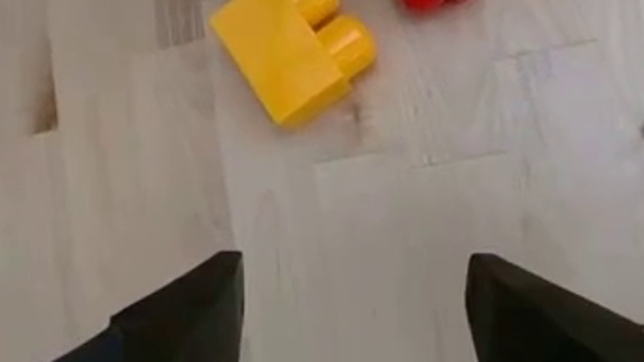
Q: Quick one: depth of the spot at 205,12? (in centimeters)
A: 32.0
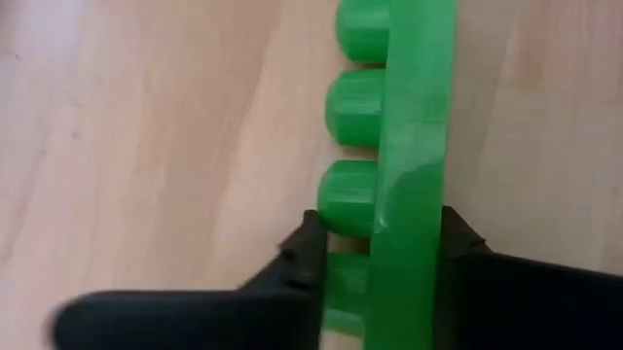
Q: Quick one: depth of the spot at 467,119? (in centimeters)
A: 10.5
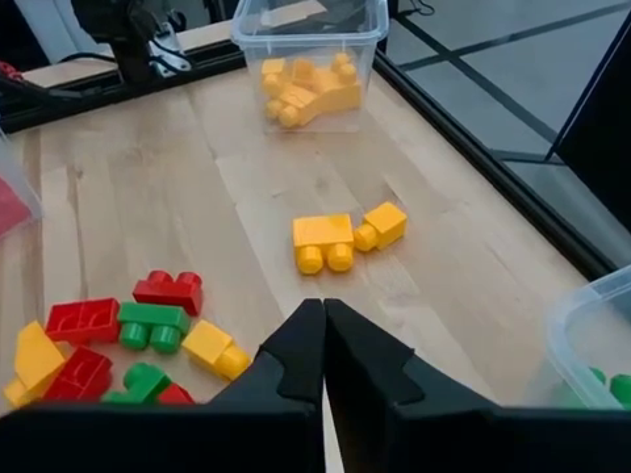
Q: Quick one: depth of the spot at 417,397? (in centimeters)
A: 6.0
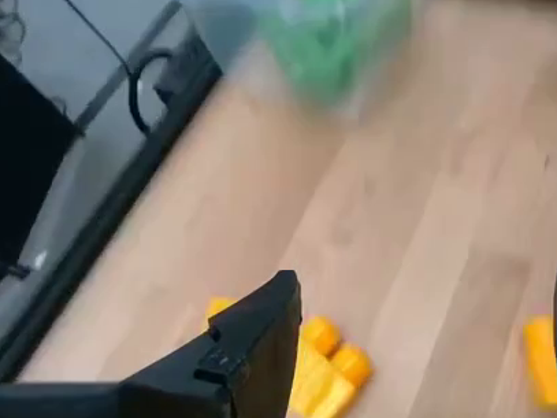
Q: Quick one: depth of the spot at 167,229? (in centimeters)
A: 41.7
